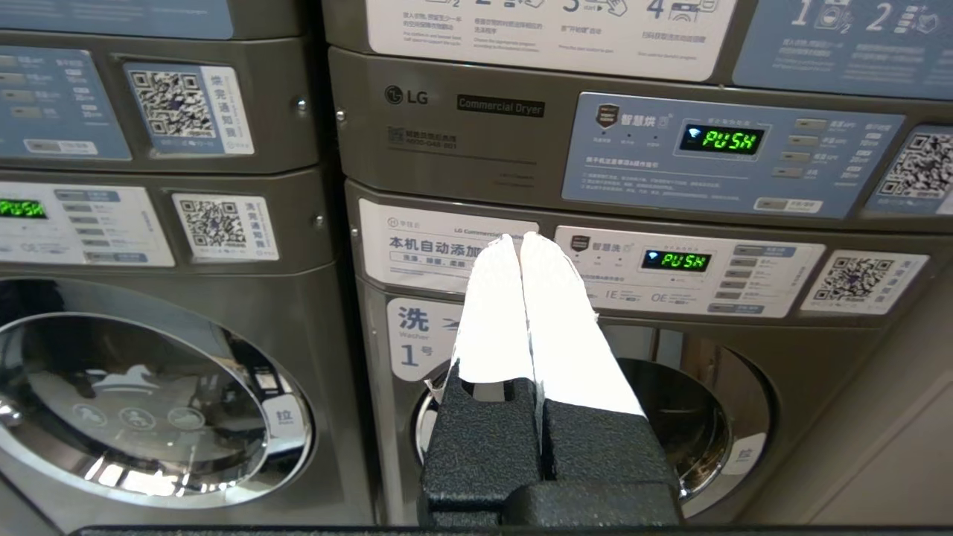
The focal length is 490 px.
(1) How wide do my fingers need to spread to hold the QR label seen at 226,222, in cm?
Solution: 9.8 cm
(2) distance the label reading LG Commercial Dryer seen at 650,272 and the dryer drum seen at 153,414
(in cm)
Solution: 76.3 cm
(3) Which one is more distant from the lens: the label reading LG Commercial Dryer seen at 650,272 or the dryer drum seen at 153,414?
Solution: the dryer drum
